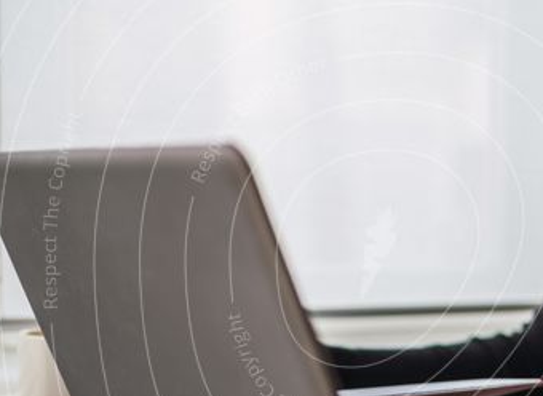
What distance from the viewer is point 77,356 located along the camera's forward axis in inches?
30.0

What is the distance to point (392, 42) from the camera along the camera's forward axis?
56.7 inches

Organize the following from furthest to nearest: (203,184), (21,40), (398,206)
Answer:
(398,206), (21,40), (203,184)

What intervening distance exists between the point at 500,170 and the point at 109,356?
91 cm

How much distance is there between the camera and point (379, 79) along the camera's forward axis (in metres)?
1.43

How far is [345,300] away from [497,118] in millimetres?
329

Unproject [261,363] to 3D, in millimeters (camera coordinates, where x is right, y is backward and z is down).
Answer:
(-5, -526, 74)

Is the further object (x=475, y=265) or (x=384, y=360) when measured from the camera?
(x=475, y=265)

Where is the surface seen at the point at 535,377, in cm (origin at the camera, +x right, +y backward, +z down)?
(26, -113, 18)

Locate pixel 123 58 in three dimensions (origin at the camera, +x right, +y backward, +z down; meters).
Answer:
(-0.15, -1.27, -0.15)

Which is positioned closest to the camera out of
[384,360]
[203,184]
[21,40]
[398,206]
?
[203,184]

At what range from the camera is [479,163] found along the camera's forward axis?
152 centimetres

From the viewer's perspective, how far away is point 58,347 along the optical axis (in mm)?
787

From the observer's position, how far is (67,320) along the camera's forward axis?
0.74m

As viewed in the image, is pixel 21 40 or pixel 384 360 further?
pixel 21 40

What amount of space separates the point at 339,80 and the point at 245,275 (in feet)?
3.02

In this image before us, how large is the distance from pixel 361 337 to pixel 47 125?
17.1 inches

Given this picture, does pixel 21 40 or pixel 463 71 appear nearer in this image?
pixel 21 40

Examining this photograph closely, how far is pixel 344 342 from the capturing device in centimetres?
137

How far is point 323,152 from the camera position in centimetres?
140

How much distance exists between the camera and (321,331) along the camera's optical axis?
1352mm

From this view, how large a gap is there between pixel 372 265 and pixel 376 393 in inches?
24.3

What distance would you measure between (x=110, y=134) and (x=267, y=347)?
0.79 m
